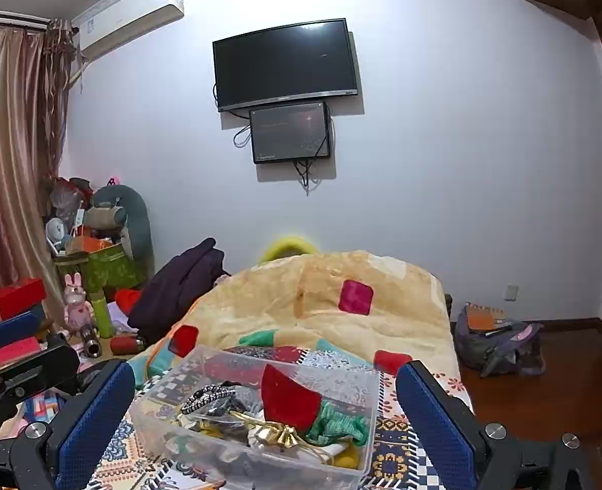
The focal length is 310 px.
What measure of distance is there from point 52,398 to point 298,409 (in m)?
0.78

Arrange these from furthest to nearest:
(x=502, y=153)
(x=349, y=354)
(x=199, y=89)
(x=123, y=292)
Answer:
(x=199, y=89) > (x=502, y=153) > (x=123, y=292) > (x=349, y=354)

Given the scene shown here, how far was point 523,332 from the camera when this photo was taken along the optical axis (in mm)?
1120

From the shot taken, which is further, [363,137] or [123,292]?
[363,137]

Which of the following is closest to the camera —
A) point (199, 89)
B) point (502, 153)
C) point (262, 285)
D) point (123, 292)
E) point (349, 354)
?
point (349, 354)

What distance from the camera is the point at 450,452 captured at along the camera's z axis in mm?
69

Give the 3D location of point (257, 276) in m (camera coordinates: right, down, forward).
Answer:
(-0.127, 0.094, 0.916)

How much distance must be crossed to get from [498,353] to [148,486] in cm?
141.8

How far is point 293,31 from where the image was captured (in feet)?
4.41

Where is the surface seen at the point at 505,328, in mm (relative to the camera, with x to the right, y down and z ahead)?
(955, 347, 1180)

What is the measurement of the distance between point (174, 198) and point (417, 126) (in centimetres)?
142.4

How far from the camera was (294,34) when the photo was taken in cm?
134.9

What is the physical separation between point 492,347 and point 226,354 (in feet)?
4.19

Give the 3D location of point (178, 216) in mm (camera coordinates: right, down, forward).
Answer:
(-733, -186, 1798)

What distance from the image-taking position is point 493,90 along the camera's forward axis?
1.28 meters

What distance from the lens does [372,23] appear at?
1328mm

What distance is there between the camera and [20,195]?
1.33 metres

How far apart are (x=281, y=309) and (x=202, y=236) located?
3.759 ft

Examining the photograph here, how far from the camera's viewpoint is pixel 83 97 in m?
1.73

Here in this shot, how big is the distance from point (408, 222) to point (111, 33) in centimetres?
220.6

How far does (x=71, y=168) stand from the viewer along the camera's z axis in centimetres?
187.0

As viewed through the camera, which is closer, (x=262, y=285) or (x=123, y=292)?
(x=262, y=285)

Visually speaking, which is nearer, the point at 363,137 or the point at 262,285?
the point at 262,285
